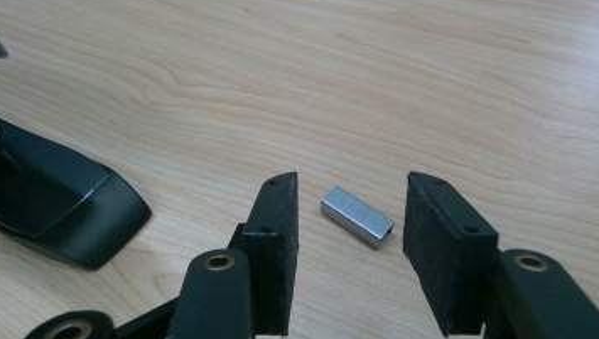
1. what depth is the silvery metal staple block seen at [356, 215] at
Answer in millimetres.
Roughly 172 millimetres.
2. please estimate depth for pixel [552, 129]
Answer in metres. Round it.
Roughly 0.22 metres.
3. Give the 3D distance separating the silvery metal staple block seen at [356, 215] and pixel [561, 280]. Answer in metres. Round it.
Roughly 0.11 metres.
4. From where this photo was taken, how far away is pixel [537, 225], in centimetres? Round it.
Roughly 18 centimetres.
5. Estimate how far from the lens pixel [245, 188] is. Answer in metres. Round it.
Roughly 0.20 metres.
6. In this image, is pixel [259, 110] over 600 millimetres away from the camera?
Nope.
